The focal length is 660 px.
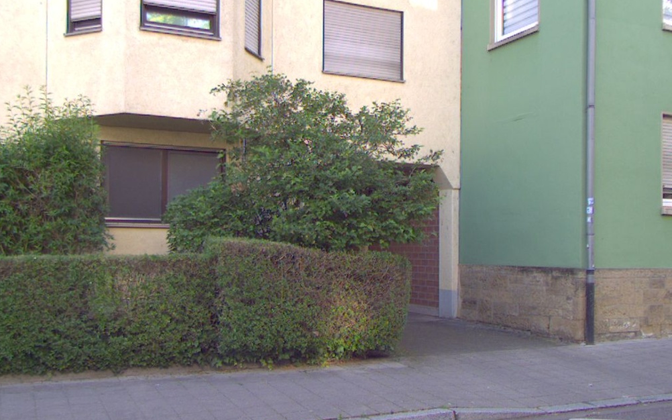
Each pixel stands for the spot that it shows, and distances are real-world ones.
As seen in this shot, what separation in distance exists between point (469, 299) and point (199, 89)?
20.9 feet

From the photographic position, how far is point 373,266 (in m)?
8.35

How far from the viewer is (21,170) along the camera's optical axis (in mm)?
8068

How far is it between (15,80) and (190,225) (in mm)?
3689

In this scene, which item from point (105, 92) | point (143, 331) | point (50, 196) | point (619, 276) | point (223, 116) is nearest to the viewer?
point (143, 331)

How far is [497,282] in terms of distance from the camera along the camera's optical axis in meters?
12.1

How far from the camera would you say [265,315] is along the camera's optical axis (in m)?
7.70

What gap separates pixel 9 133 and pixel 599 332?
9501 millimetres

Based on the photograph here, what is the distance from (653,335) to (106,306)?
8.48 metres

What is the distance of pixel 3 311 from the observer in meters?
6.62

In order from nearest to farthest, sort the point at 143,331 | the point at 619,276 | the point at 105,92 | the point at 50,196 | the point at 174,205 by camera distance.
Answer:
the point at 143,331 → the point at 50,196 → the point at 174,205 → the point at 105,92 → the point at 619,276

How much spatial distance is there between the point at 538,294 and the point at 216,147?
588 cm

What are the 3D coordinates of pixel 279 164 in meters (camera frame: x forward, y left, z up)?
(8.47, 0.74, 0.56)

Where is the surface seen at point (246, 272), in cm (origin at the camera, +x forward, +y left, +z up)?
(760, 105, -70)

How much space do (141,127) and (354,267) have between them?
4.51 m

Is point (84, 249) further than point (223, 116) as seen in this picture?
No

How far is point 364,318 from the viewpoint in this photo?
830 cm

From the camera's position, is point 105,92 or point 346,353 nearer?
point 346,353

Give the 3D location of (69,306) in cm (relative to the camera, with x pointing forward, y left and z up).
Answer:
(715, 298, -104)

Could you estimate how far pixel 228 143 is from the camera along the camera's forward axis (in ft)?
31.6

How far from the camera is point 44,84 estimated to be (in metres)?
9.73

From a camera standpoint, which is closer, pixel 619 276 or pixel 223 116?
pixel 223 116

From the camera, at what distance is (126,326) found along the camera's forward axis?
7.20 metres
